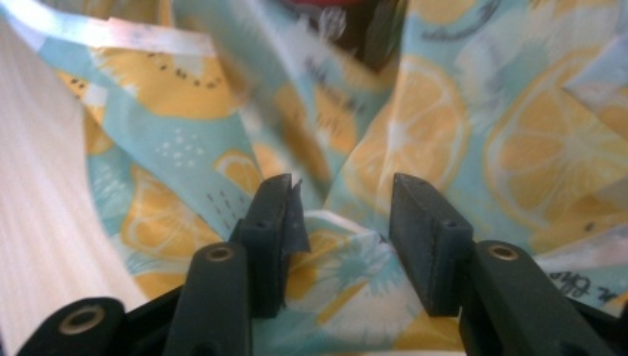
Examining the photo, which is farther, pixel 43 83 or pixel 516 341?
pixel 43 83

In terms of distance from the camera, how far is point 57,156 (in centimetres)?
16.2

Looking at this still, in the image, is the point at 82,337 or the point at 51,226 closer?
the point at 82,337

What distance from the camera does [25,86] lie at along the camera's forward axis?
171mm

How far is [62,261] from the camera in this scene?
150mm

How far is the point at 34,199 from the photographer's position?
0.517 ft

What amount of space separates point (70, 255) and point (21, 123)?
0.252 ft

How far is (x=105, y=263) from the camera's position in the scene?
14.8 cm

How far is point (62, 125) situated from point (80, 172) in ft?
0.094

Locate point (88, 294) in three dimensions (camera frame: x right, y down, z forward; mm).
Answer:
(-103, 53, 146)

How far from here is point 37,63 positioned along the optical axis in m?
0.174

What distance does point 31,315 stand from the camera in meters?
0.146

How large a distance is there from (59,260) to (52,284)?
0.011 meters

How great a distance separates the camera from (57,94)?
0.555ft

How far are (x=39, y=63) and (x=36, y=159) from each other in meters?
0.055

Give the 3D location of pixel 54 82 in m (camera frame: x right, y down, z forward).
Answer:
(-0.139, -0.051, 0.171)
